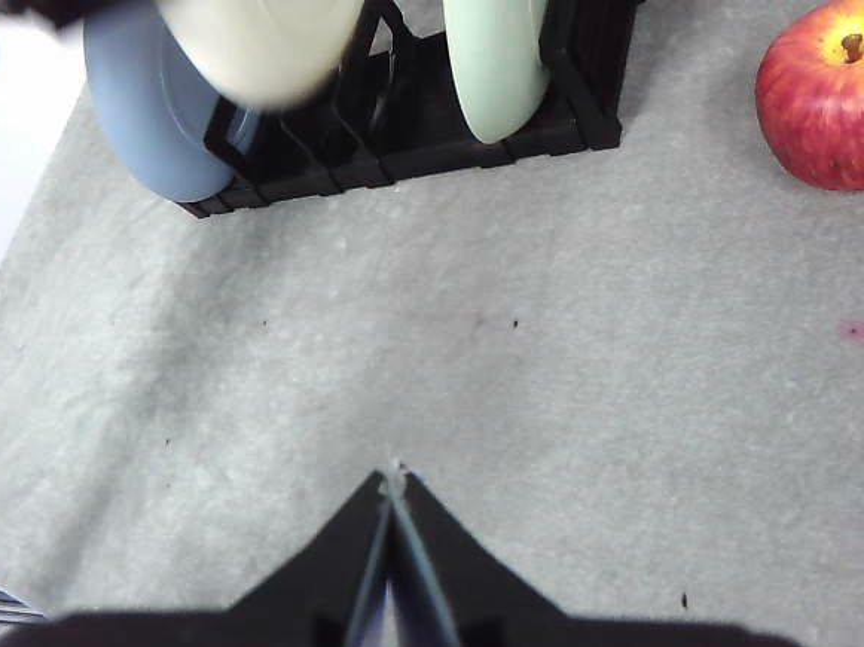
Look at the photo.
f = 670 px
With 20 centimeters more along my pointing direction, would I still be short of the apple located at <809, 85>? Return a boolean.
False
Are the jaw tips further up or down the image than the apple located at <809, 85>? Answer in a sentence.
The jaw tips are further down in the image.
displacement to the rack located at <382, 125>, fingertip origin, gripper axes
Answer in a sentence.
Measured from the fingertips in the gripper frame, the rack located at <382, 125> lies 1.2 centimeters left, 5.1 centimeters up and 40.5 centimeters forward.
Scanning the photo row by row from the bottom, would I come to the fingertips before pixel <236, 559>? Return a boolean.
False.
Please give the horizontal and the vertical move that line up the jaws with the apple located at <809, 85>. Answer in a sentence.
For a straight-on approach to the apple located at <809, 85>, shift the end effector 16.4 centimeters right and 7.6 centimeters up.
